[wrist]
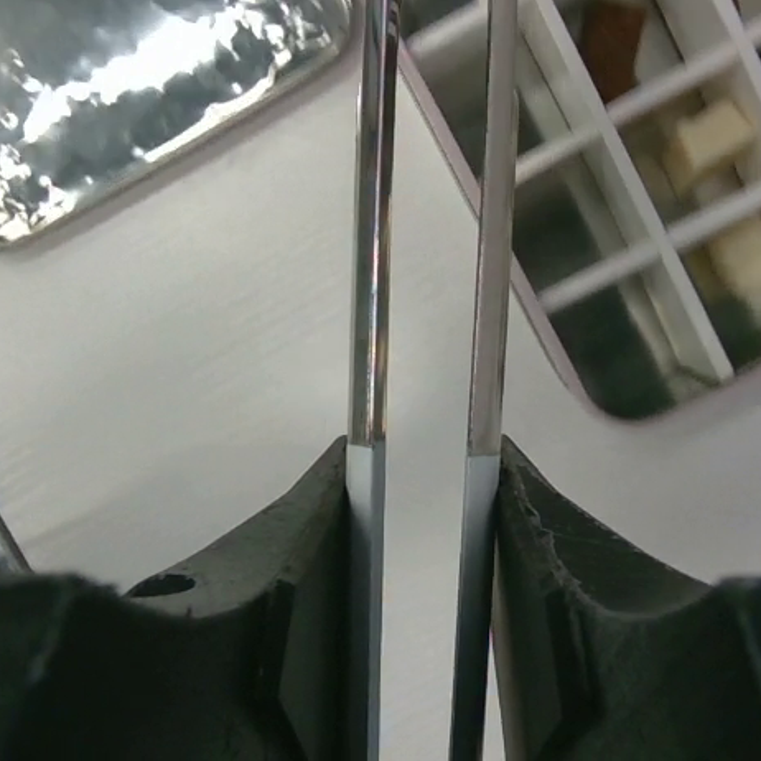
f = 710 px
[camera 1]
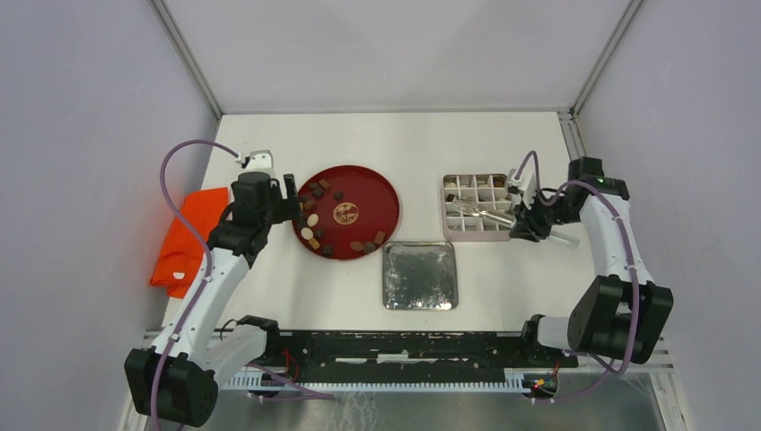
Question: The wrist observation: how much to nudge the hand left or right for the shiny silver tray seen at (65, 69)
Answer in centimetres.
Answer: left 13.9

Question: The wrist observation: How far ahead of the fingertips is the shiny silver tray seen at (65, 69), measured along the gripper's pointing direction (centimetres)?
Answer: 18.0

